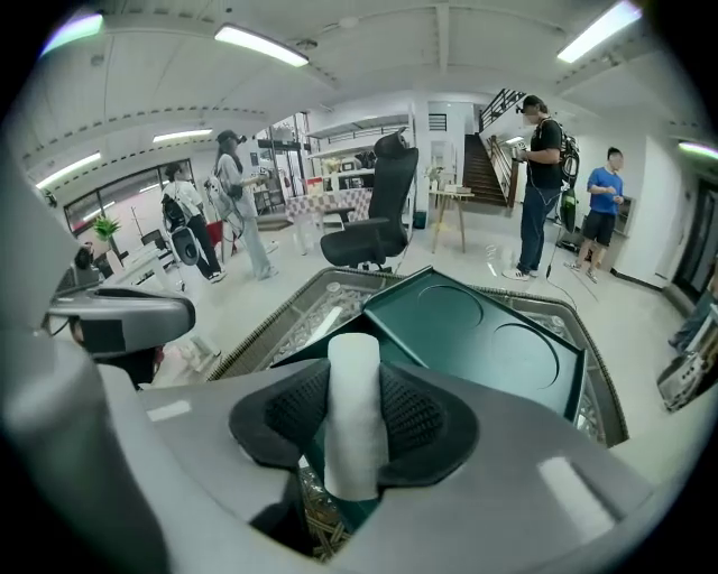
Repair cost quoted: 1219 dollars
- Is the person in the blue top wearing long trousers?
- No, dark shorts.
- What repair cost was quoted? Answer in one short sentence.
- The quoted repair cost was 1219 dollars.
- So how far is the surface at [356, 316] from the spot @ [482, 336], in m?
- About 0.15 meters.
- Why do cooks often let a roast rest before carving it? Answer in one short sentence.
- Resting helps the meat keep its juices when it is cut.
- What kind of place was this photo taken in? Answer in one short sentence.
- It was taken in a bright indoor room with white walls and a staircase at the back.
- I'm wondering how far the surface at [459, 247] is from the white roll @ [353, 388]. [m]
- About 2.44 meters.
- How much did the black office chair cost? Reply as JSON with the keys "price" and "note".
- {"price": null, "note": "The photo can't show what the chair cost."}
